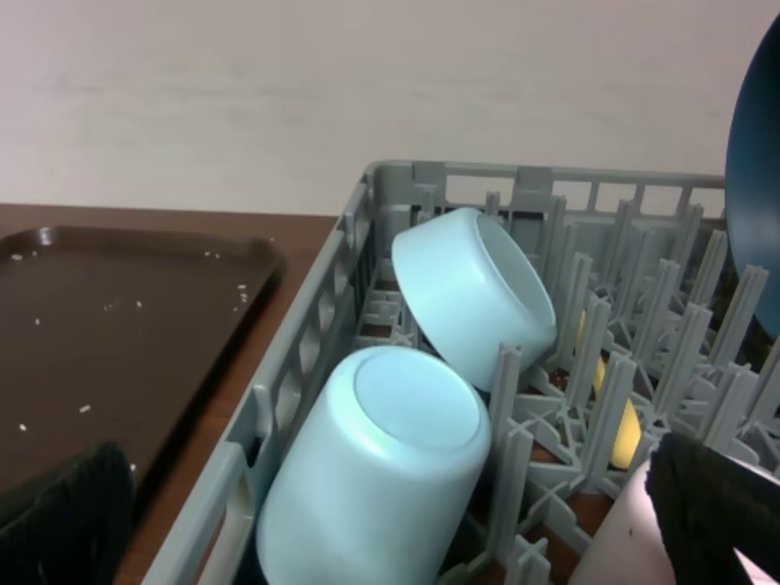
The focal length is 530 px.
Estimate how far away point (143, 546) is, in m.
0.265
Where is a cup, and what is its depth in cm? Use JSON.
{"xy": [371, 463], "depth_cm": 15.6}
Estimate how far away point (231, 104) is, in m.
0.578
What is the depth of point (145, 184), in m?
0.635
